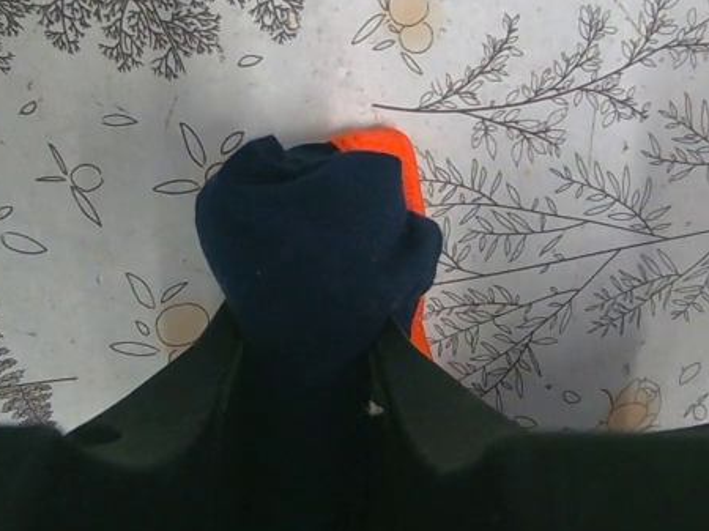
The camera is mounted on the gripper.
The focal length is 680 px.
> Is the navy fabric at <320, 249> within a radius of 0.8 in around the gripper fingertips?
nope
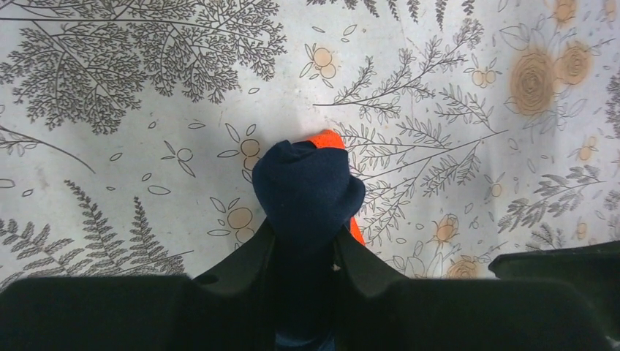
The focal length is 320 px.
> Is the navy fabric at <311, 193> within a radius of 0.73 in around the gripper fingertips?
nope
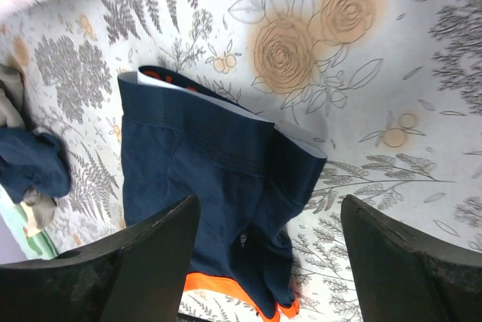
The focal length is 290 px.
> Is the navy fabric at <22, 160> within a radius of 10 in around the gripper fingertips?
nope
